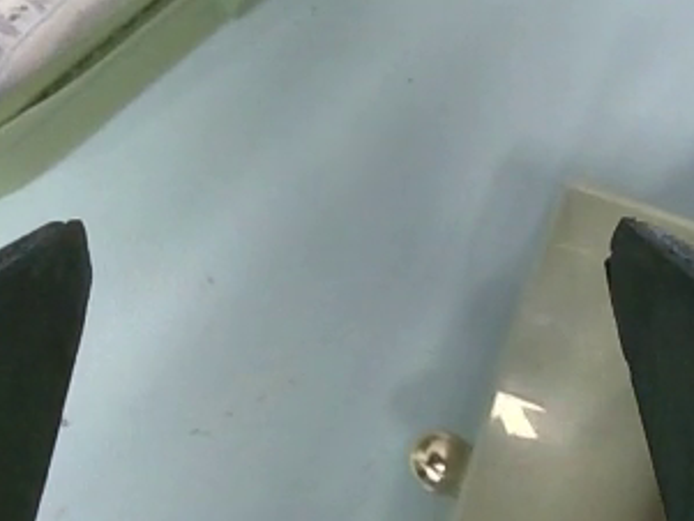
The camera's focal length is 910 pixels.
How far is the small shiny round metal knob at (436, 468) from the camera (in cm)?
31.9
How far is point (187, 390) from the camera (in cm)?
38.9
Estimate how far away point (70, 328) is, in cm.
14.0
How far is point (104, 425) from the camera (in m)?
0.385
